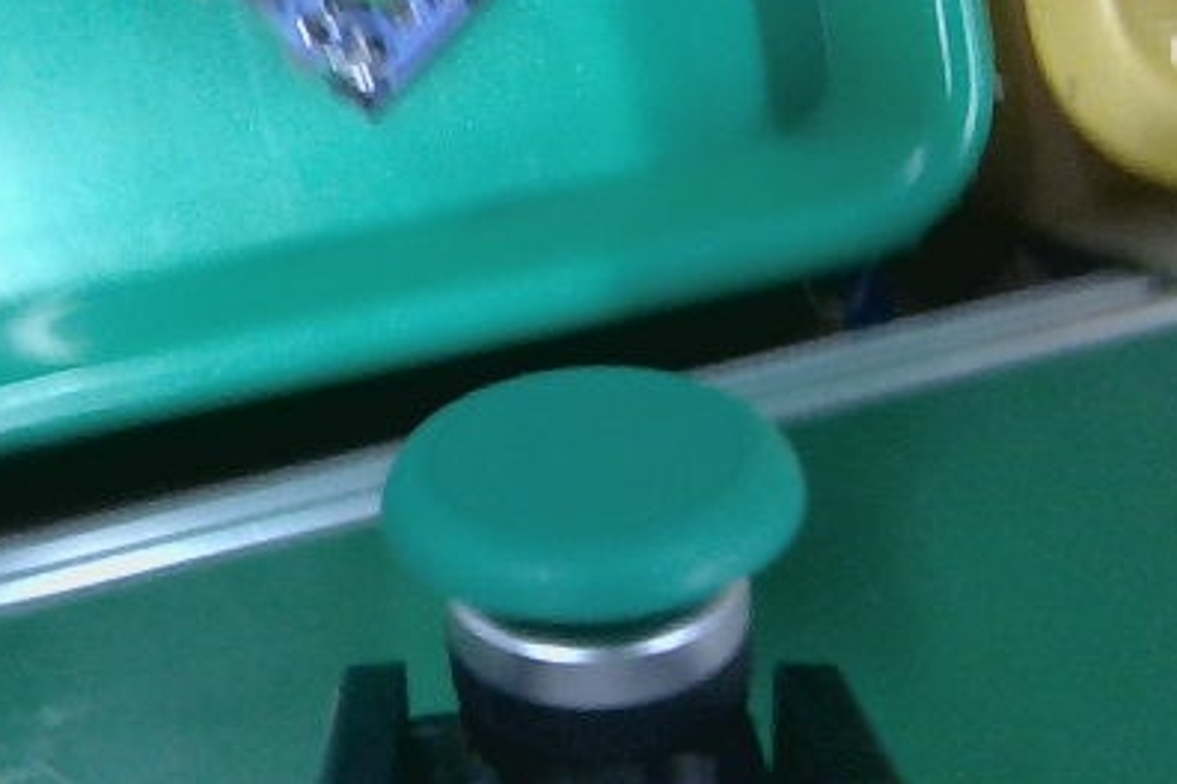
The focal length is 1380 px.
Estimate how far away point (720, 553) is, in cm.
12.5
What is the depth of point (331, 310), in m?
0.245
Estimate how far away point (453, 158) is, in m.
0.255
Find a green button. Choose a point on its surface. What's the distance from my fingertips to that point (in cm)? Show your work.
Where the fingertips would meet: pixel (589, 747), depth ≈ 16.0 cm
Green button: pixel (578, 494), depth ≈ 13.3 cm
Forward = object depth - fingertip depth = 13.3 - 16.0 = -2.7 cm
Right of the fingertips ≈ -0.3 cm
Down from the fingertips ≈ -3.4 cm
Total distance = √(forward² + right² + down²) = √((-2.7)² + (-0.3)² + (-3.4)²) = 4.4 cm
